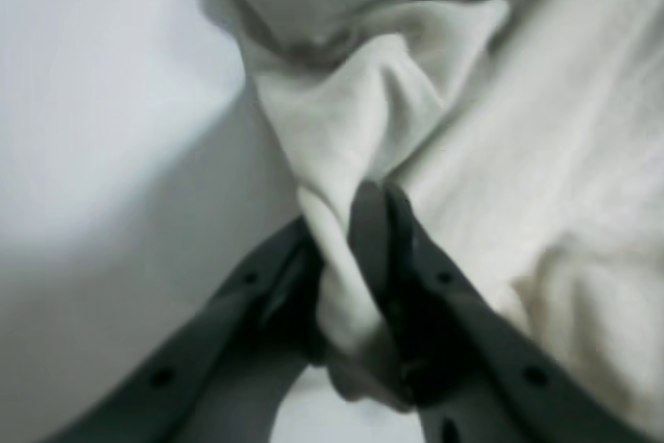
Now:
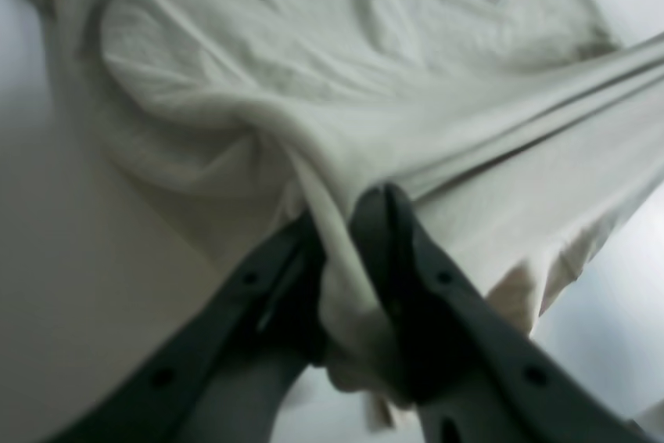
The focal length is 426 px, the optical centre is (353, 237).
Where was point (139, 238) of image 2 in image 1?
[74, 352]
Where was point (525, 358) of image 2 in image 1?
on the gripper
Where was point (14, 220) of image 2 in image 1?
out of view
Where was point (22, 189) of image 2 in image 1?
out of view
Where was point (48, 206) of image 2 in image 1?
out of view
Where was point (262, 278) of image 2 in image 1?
on the gripper
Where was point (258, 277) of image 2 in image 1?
on the gripper
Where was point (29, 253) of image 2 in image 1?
out of view
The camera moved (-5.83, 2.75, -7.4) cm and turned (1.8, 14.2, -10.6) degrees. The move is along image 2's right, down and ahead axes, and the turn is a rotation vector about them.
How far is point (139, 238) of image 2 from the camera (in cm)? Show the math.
In image 1: (74, 352)
Lens distortion: small
Without the rotation = (74, 352) rotated by (-1.8, -14.2, 10.6) degrees = (-138, 318)
Parallax in x = -138 - 139 = -277 px
Pixels from centre = -138 - 353 = -491 px
Depth = (focal length × move right - pixels from centre × move ahead) / parallax = (426 × (-5.83) - (-491) × (-7.4)) / (-277) = (-2483.58 - 3633.4) / (-277) = -6116.98 / (-277) = 22.1 cm
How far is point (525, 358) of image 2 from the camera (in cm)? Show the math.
In image 1: it moves with the camera, so can't triangulate
Estimated depth ≈ 6.6 cm
